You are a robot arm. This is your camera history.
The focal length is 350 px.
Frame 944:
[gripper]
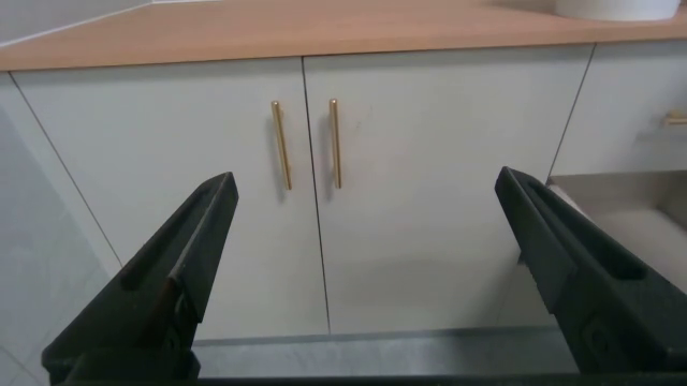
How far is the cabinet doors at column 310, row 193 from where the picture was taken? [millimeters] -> 589
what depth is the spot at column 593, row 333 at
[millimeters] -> 78
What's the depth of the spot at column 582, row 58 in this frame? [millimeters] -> 479
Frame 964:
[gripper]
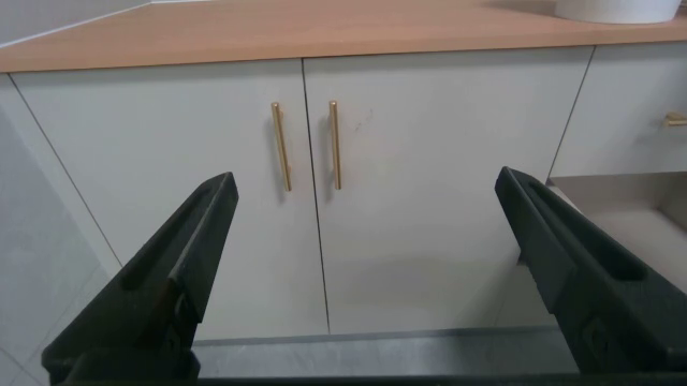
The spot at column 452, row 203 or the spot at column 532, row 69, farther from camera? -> spot at column 452, row 203
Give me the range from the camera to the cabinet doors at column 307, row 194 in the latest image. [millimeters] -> 590
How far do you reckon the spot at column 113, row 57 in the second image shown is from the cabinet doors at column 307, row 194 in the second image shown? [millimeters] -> 330
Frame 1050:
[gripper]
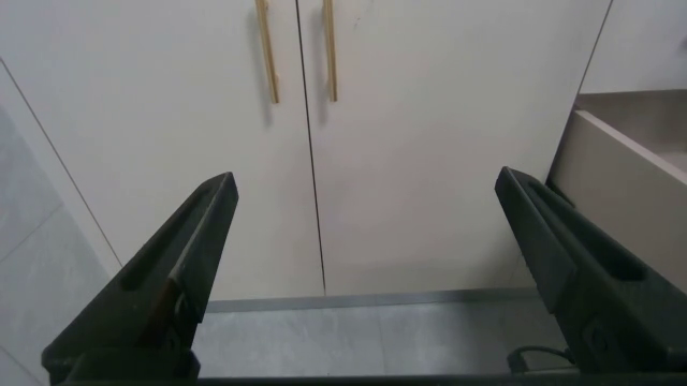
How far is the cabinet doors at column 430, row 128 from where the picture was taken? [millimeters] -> 535
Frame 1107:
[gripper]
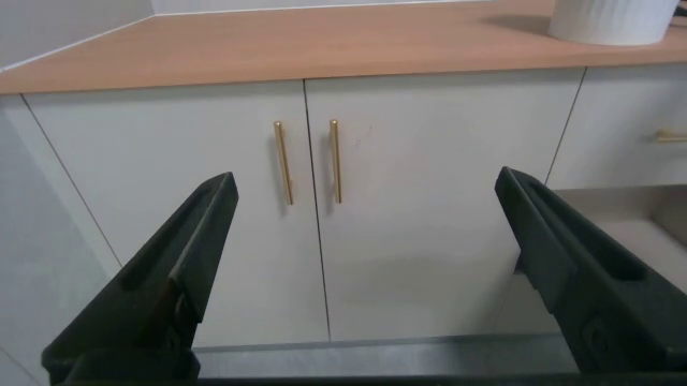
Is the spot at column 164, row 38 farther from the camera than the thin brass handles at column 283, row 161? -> yep
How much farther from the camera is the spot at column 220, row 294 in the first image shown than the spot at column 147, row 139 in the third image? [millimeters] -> 210
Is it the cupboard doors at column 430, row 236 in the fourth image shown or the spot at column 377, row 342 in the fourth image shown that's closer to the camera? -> cupboard doors at column 430, row 236 in the fourth image shown
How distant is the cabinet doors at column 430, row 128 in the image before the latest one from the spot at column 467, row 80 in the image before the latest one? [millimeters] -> 85
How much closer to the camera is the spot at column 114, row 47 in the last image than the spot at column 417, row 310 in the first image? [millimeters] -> 233
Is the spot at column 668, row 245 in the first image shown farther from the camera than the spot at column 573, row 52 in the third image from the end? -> yep
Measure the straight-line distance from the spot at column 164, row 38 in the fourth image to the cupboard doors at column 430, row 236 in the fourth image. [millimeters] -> 627
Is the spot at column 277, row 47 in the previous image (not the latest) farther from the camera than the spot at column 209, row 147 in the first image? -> nope
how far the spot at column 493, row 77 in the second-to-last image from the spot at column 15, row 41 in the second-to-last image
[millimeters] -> 634
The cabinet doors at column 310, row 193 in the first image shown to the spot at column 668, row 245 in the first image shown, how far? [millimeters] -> 703
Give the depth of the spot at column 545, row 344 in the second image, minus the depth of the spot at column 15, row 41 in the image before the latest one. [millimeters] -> 455
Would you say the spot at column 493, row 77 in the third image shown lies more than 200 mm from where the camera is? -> yep
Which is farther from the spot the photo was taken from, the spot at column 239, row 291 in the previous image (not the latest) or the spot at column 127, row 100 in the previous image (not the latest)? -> spot at column 239, row 291 in the previous image (not the latest)
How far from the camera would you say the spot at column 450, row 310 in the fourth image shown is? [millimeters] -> 820
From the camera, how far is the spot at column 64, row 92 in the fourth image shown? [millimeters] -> 460
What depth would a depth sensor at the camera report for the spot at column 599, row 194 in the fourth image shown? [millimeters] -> 775
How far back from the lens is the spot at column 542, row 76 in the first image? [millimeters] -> 492
